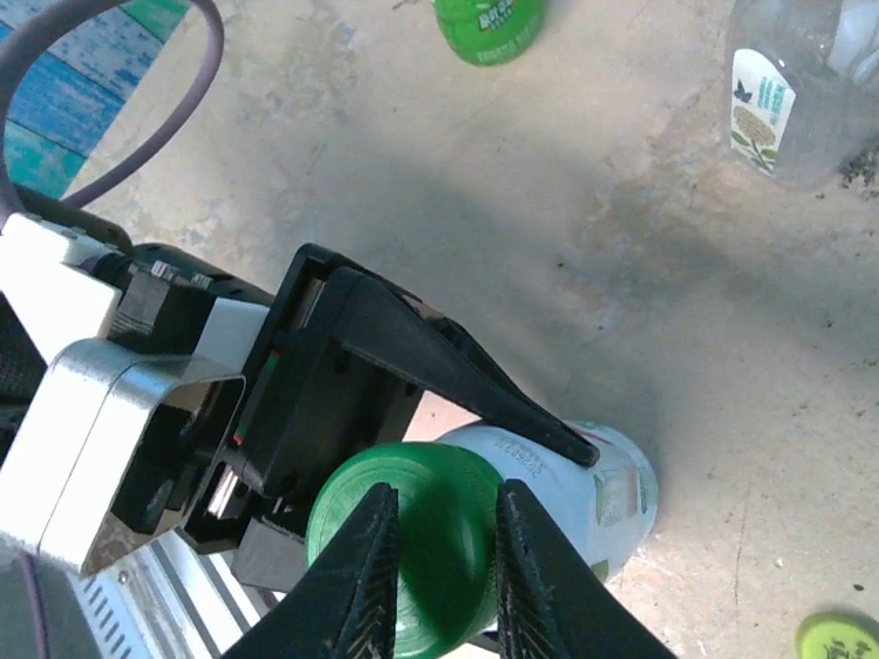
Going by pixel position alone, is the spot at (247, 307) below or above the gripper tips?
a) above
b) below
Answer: a
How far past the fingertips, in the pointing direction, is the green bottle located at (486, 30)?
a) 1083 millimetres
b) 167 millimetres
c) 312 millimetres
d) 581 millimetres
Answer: c
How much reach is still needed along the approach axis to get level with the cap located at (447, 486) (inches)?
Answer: 0.2 inches
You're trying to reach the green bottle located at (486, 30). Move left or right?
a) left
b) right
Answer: b
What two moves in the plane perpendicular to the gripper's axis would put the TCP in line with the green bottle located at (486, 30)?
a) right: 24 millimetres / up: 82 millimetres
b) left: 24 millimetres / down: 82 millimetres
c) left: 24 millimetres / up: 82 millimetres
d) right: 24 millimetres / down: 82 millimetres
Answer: a
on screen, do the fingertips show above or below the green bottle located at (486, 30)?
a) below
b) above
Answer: a
